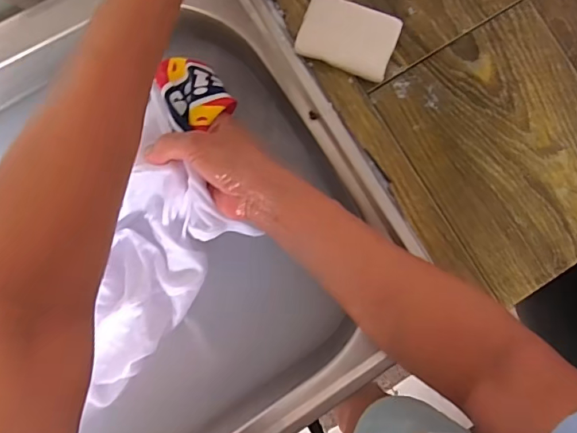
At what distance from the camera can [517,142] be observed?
1.210ft

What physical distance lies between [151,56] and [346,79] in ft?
0.54

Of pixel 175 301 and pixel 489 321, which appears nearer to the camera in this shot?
pixel 489 321

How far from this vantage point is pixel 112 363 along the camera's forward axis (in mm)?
429

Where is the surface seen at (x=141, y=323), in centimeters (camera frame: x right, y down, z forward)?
(-12.3, 9.0, 41.0)

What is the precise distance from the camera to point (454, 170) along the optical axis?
36.9 centimetres

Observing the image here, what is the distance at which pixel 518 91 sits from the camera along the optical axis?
369 mm

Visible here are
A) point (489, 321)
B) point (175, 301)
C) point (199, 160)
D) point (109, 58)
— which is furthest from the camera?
point (175, 301)

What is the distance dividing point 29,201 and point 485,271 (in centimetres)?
32.7

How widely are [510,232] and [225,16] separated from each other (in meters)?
0.30

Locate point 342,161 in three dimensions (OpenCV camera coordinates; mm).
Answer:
(47, -47, 373)

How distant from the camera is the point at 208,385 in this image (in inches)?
17.55

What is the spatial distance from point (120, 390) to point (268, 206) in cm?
22.3

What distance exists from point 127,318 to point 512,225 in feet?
1.11

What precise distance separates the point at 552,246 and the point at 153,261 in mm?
351

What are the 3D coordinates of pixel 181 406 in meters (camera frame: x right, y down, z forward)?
(-0.095, 0.173, 0.442)

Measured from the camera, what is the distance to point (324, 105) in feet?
1.22

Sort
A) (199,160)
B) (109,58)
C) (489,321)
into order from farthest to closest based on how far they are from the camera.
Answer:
(199,160), (489,321), (109,58)

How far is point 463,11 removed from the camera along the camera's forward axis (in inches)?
14.62

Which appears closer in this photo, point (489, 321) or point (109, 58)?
point (109, 58)

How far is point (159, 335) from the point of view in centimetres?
42.5

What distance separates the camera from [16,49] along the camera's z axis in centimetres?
38.4
